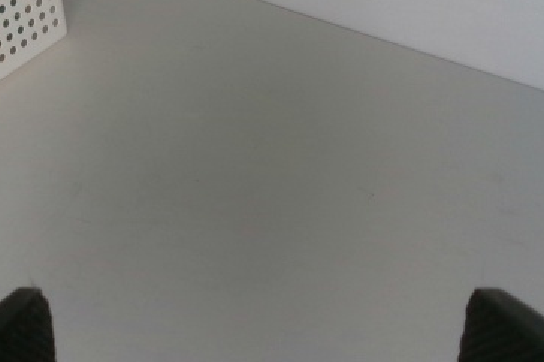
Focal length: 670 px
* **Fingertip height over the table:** 282 mm.
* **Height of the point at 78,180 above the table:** 0 mm.
